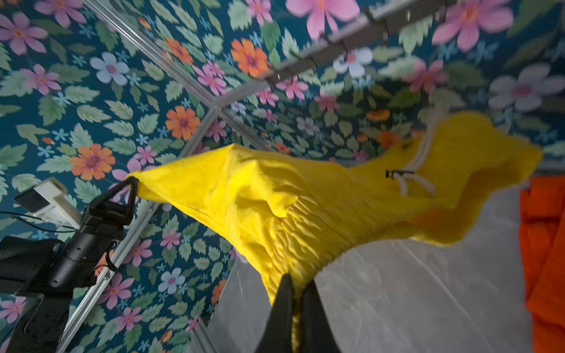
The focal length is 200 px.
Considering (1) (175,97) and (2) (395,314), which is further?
(1) (175,97)

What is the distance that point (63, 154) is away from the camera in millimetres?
561

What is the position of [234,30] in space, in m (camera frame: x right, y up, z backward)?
(-0.145, 0.312, -0.469)

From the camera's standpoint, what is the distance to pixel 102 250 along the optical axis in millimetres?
368

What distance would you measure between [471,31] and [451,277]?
0.425 meters

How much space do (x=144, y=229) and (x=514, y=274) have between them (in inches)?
39.10

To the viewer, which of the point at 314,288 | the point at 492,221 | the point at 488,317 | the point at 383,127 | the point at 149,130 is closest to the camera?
the point at 314,288

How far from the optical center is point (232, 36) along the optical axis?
484mm

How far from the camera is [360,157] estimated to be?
72.0 centimetres

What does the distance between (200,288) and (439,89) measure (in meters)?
1.025

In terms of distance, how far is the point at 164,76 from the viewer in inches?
28.07

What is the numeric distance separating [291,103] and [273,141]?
31.2 cm

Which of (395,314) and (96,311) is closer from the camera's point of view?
(395,314)

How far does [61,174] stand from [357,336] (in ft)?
2.914

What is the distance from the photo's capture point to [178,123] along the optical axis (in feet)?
2.461

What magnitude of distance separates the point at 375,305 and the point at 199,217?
1.439ft

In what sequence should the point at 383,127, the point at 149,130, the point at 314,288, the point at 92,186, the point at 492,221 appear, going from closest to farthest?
1. the point at 314,288
2. the point at 492,221
3. the point at 383,127
4. the point at 92,186
5. the point at 149,130

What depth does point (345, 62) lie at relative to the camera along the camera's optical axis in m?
0.431

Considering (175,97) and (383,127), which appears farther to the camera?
(175,97)

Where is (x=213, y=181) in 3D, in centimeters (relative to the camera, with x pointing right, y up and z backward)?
(-13.0, -1.7, -31.5)

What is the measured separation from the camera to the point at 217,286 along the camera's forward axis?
0.883 metres

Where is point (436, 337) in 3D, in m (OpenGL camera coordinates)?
(0.272, -0.303, -0.381)

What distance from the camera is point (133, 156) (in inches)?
26.18
